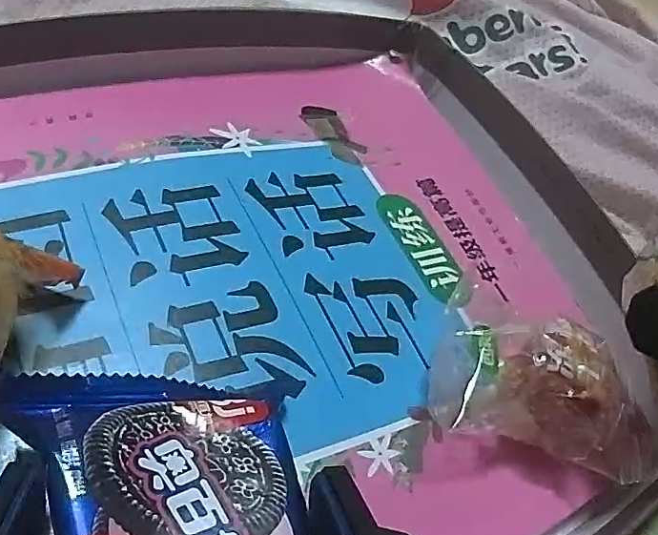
> is the camera less than 400mm away from pixel (441,203)
Options: Yes | No
Yes
> is the camera less than 200mm away from pixel (201,474)
Options: No | Yes
Yes
> is the camera less than 200mm away from pixel (591,116)
Options: Yes | No
No
> is the camera less than 50mm away from pixel (78,467)
Options: Yes | No
No
> is the camera less than 94mm away from pixel (346,282)
Options: No | Yes
No
